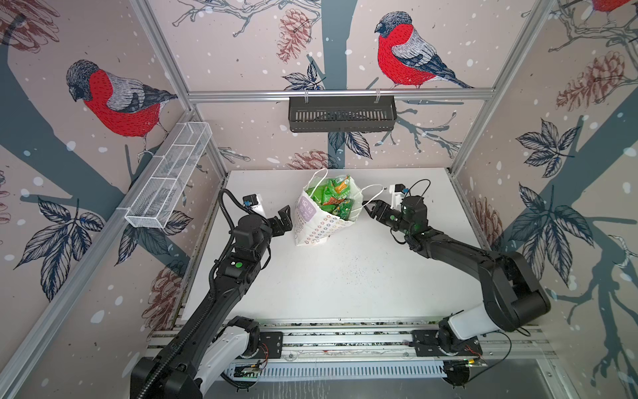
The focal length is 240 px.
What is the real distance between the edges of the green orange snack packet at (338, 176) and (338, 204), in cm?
10.3
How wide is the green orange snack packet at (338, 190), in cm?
10.8
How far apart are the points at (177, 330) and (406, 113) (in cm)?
118.0
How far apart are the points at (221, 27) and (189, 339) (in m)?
0.884
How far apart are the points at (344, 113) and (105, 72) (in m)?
0.786
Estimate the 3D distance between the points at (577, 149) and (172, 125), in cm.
125.8
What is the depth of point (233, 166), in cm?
124.1
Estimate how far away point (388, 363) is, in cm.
72.1
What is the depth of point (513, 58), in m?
0.833
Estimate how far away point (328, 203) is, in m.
0.876
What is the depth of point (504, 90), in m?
0.914
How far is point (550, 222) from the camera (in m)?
0.714
